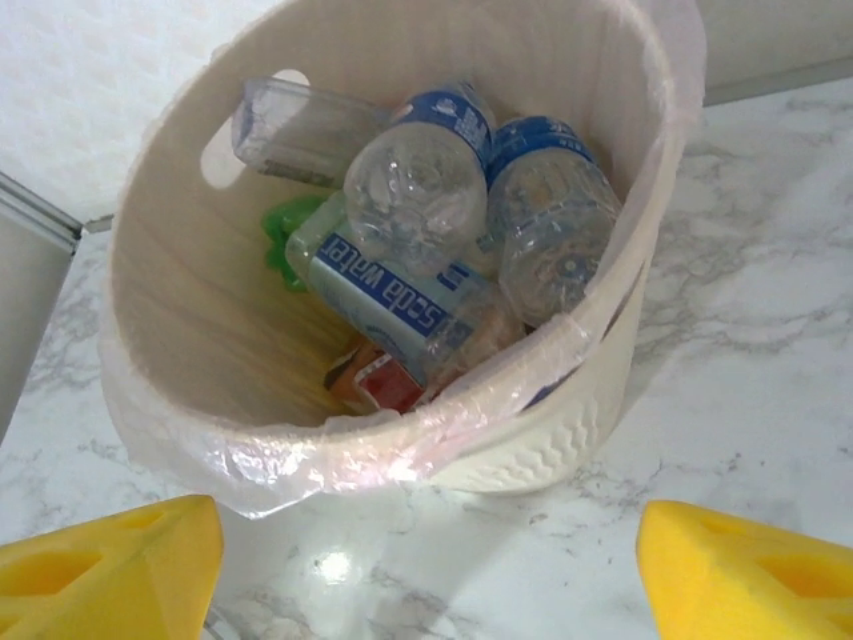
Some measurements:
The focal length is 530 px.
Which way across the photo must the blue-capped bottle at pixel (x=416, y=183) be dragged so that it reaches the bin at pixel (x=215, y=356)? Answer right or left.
left

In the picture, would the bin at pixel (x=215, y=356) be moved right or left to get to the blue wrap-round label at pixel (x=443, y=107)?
right

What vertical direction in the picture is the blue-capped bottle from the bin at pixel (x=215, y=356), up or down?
up

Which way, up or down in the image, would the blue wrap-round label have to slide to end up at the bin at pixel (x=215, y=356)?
down

